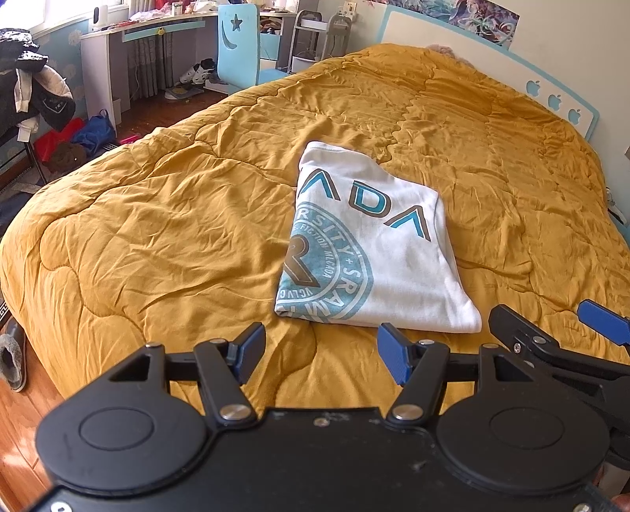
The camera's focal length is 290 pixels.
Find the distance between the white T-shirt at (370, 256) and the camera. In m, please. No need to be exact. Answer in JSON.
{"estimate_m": 0.36}
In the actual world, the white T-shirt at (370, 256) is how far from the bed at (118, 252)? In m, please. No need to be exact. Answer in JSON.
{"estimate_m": 0.30}
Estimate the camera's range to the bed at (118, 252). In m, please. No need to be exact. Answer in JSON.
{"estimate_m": 0.27}
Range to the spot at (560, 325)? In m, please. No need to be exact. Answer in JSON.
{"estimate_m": 0.38}
